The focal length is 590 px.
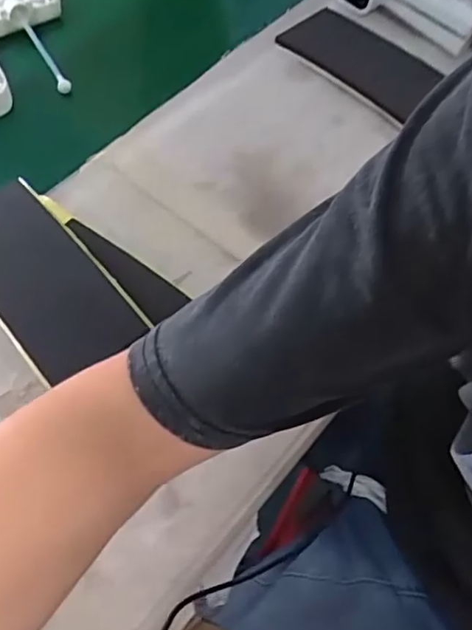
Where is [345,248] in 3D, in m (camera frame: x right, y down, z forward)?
(0.046, -0.028, 0.250)

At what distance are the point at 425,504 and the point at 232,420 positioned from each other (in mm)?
388

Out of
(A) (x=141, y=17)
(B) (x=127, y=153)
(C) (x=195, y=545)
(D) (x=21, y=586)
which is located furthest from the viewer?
(A) (x=141, y=17)

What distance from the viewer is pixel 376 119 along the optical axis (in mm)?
648

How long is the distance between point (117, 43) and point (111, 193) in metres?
0.319

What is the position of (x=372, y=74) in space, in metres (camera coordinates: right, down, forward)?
(0.152, -0.268, 0.681)

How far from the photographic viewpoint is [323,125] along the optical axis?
64.5 centimetres

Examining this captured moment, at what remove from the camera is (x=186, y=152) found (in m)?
0.610

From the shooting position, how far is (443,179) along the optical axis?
0.235 metres

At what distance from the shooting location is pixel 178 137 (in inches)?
24.56

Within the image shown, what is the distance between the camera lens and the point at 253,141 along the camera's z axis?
0.630 meters

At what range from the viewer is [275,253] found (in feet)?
0.905

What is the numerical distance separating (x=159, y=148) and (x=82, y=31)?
10.95 inches

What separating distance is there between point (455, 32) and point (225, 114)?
28.1 cm

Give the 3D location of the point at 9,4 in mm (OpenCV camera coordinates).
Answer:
(-266, -362, 697)

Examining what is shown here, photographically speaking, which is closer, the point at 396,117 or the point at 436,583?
the point at 436,583

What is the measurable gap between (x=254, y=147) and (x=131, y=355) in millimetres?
405

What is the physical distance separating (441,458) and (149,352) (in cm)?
41.6

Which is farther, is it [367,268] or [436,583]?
[436,583]

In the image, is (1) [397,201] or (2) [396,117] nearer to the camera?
(1) [397,201]

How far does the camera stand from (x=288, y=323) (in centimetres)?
25.0

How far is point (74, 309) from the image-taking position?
54.5 centimetres

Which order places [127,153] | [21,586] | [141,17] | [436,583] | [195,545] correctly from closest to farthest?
1. [21,586]
2. [195,545]
3. [436,583]
4. [127,153]
5. [141,17]
